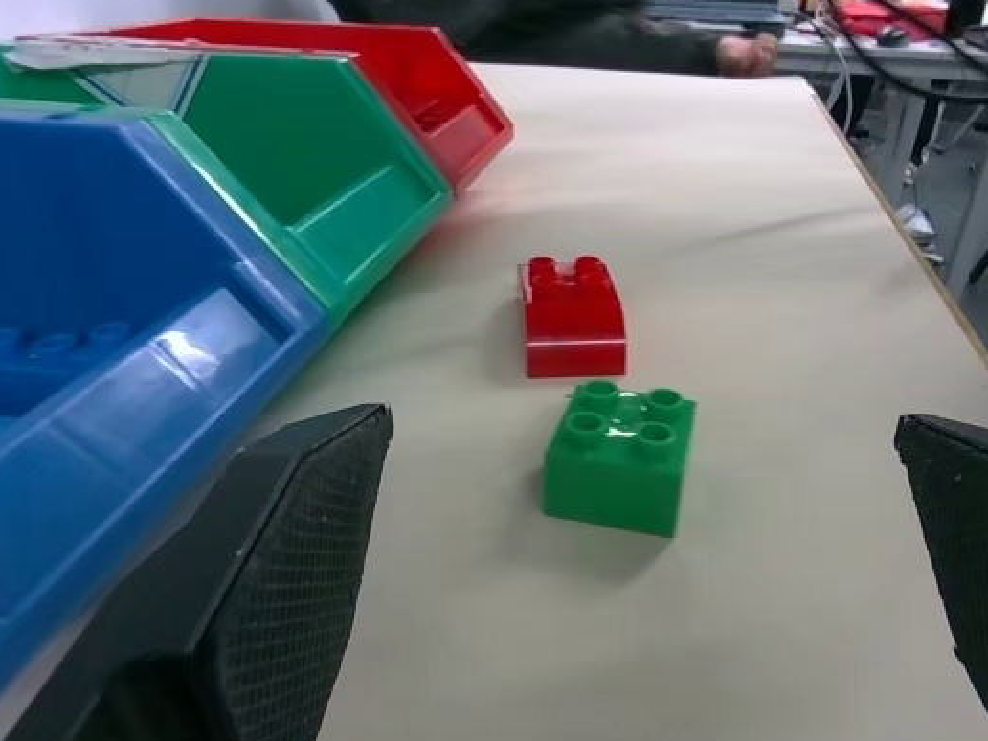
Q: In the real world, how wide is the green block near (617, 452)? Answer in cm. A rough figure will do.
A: 3 centimetres
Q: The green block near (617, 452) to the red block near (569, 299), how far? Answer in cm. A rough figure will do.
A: 9 centimetres
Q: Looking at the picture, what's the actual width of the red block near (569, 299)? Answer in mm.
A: 32 millimetres
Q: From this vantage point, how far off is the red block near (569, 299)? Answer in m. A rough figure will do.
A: 0.25 metres
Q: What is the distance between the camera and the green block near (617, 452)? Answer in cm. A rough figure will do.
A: 18 centimetres
